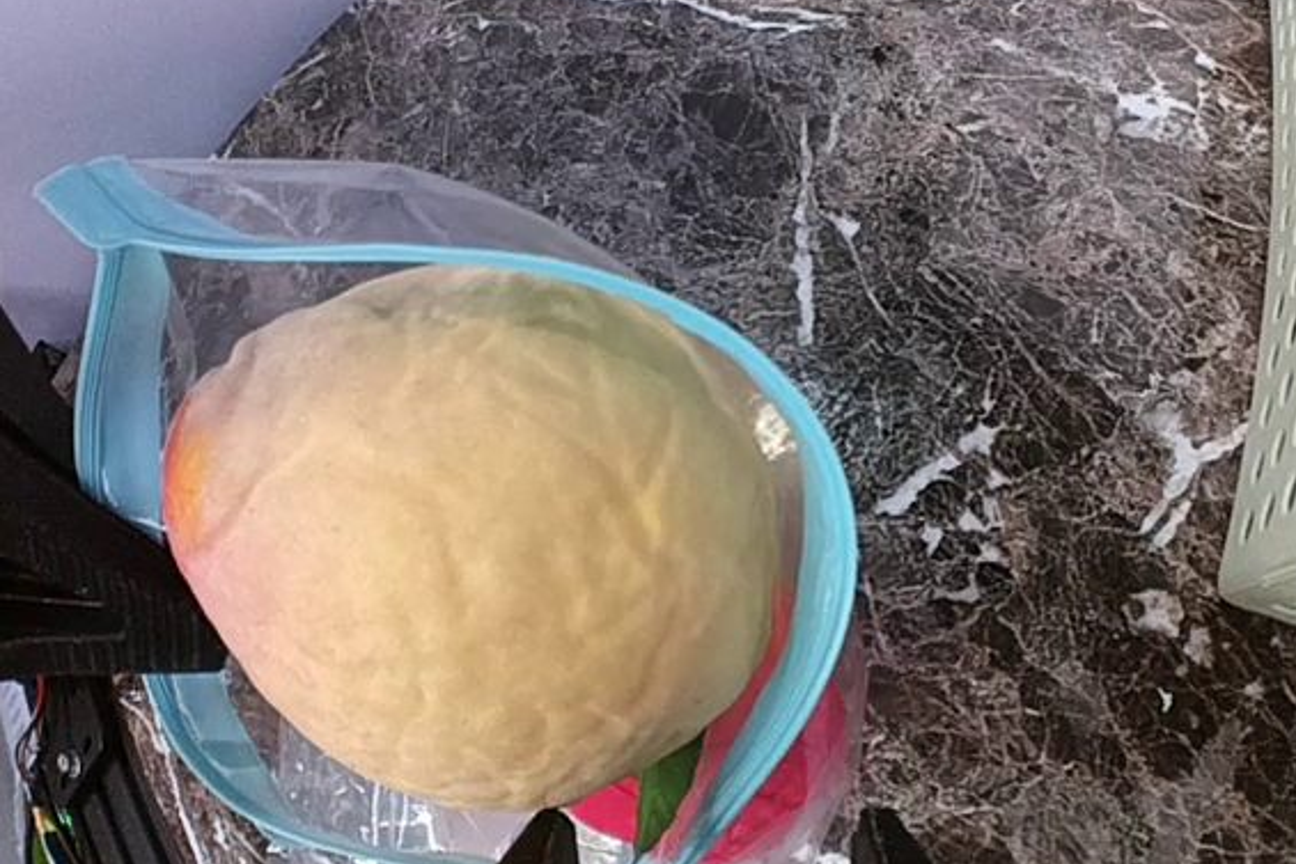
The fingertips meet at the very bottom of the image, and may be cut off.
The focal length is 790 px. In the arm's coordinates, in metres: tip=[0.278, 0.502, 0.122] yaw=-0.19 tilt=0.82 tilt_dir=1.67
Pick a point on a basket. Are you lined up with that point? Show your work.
Basket: pixel (1292, 567)
Spot straight below the gripper: (837, 775)
Offset right in the picture ≈ 0.095 m
Offset up in the picture ≈ 0.035 m
Picture right, in the arm's axes = (cos(yaw), sin(yaw)) = (cos(-0.19), sin(-0.19)) = (0.982, -0.189)
Picture up, in the arm's axes = (-sin(yaw), cos(yaw)) = (0.189, 0.982)
Move = offset right × picture right + offset up × picture up = 0.095 × (0.982, -0.189) + 0.035 × (0.189, 0.982) = (0.100, 0.016) m
Goal = tip + move = (0.278, 0.502) + (0.100, 0.016) = (0.378, 0.518) m
Distance to move = √(0.100² + 0.016²) = 0.101 m
Lined up (within 0.02 m)? 0.101 ≥ 0.02, so no
